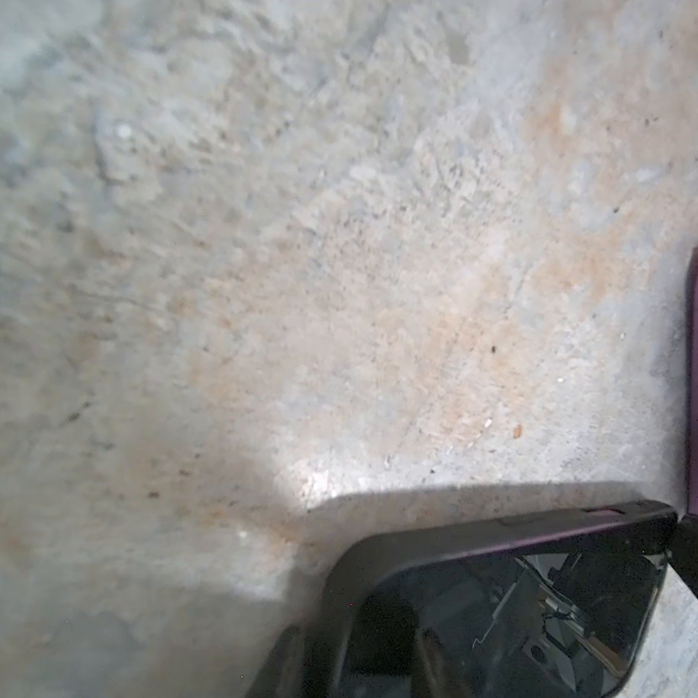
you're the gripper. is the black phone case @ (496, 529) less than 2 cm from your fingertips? No.
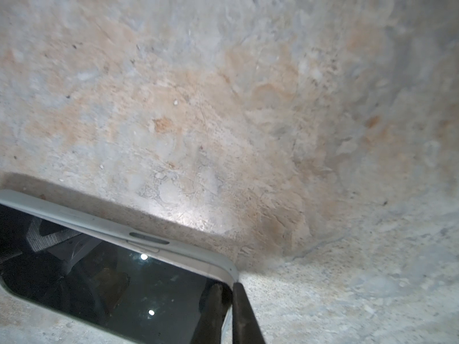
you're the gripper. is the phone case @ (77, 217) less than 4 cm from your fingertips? No.
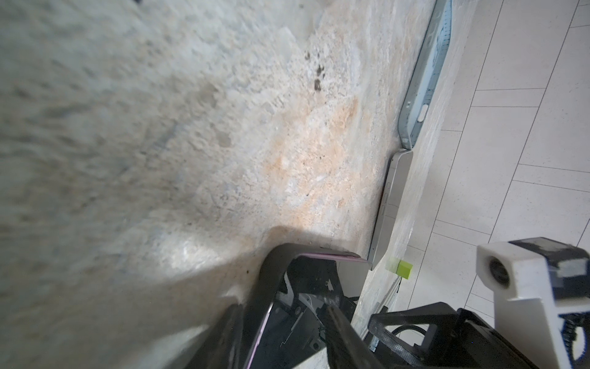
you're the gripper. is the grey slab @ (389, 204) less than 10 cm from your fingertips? No.
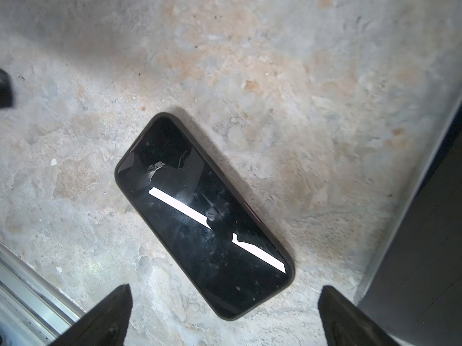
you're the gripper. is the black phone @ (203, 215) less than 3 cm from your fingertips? No.
